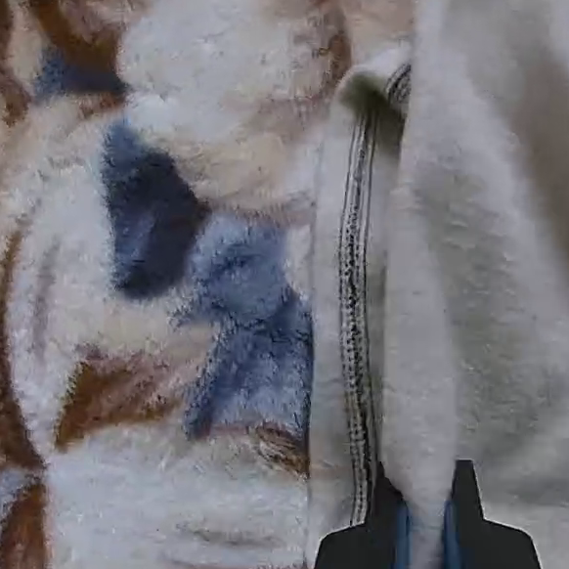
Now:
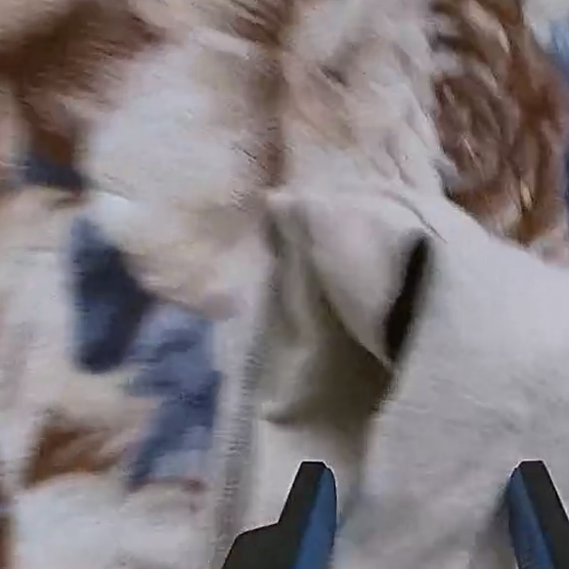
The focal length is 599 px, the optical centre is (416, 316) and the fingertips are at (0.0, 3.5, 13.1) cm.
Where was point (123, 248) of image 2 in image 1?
[168, 152]
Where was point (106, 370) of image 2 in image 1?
[154, 294]
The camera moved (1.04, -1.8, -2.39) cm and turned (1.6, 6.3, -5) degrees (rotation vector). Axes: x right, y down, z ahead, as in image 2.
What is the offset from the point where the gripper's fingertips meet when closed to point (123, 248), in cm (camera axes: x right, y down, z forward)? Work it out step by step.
Match in image 1: (168, 152)
Lens distortion: large, but it mostly cancels out here
Corrected for the turn = (168, 152) rotated by (-1.6, -6.3, 5) degrees = (105, 137)
Shift in y = 137 − 248 = -111 px
Pixels from centre = 137 − 316 = -179 px
Depth = (focal length × move down − pixels from centre × move ahead) / shift = (599 × (-1.8) − (-179) × (-2.39)) / (-111) = (-1078.2 − 427.81) / (-111) = -1506.01 / (-111) = 13.6 cm
Right of the camera ≈ -7.3 cm
Down from the camera ≈ -1.7 cm
From the fingertips = (right, down, depth) − fingertips = (-7.3, -1.7, 13.6) − (0.0, 3.5, 13.1) = (-7.3, -5.2, 0.5) cm
Between the fingers? no
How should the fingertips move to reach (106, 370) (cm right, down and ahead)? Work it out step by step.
Match in image 1: (154, 294)
Lens distortion: too large to triangulate
Estimated depth ≈ 12.2 cm
Right of the camera ≈ -7.0 cm
Down from the camera ≈ 1.2 cm
From the fingertips = (right, down, depth) − fingertips = (-7.0, 1.2, 12.2) − (0.0, 3.5, 13.1) = (-7.0, -2.3, -0.9) cm
Between the fingers? no
